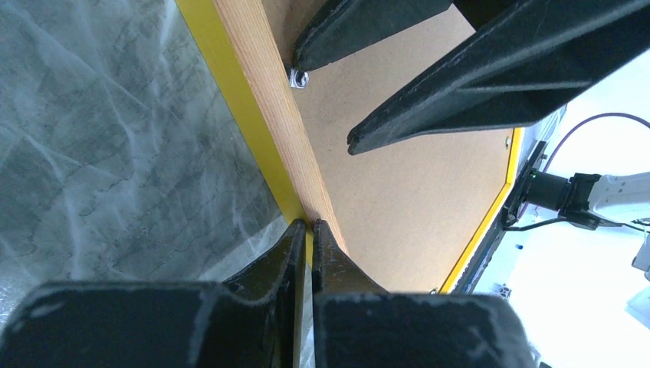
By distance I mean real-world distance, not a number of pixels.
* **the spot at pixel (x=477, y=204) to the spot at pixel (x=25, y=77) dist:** 0.406 metres
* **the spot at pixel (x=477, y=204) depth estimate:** 0.391 metres
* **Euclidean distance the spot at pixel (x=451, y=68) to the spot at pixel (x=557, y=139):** 0.828 metres
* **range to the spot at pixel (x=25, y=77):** 0.077 metres
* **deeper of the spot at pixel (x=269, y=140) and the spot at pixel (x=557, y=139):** the spot at pixel (x=557, y=139)
